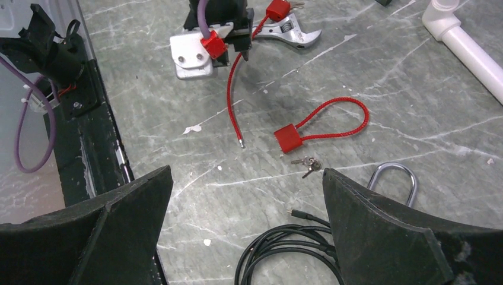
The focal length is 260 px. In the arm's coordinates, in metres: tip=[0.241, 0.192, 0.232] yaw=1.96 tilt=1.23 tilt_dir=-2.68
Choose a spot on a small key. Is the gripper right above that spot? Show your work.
Small key: pixel (315, 167)
Where the gripper would land: (285, 209)
Error right in the image ~ 0.045 m
Error up in the image ~ 0.056 m
Image right, in the arm's axes = (cos(yaw), sin(yaw)) = (cos(1.96), sin(1.96)) = (-0.379, 0.925)
Image up, in the arm's axes = (-sin(yaw), cos(yaw)) = (-0.925, -0.379)
Move = error right * image right + error up * image up = 0.045 * (-0.379, 0.925) + 0.056 * (-0.925, -0.379) = (-0.069, 0.020) m
Target = tip + move = (0.241, 0.192) + (-0.069, 0.020) = (0.172, 0.212) m
Length of the move = sqrt((-0.069)**2 + 0.020**2) = 0.072 m
Lined up (within 0.02 m)? 0.072 >= 0.02, so no
